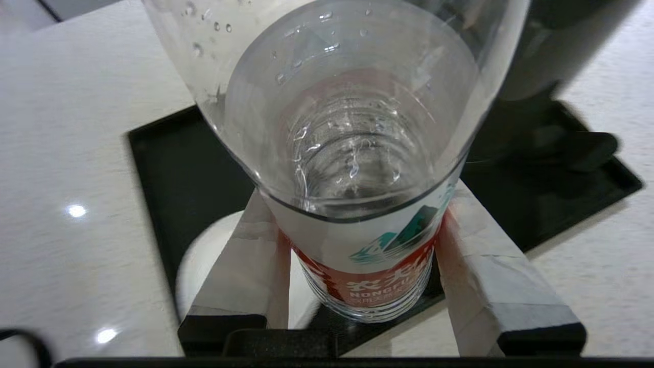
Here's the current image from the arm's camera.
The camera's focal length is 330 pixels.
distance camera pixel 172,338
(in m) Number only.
0.255
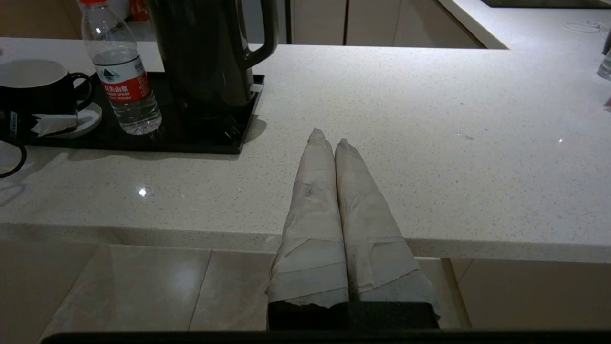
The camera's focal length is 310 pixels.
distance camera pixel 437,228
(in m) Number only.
0.358
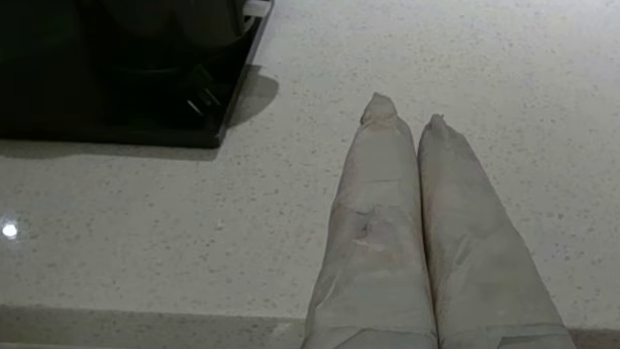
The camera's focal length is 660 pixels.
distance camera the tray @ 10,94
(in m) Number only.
0.491
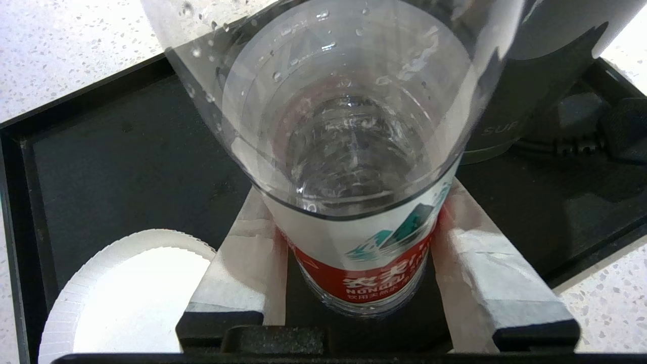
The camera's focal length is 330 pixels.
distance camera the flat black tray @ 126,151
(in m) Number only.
0.227
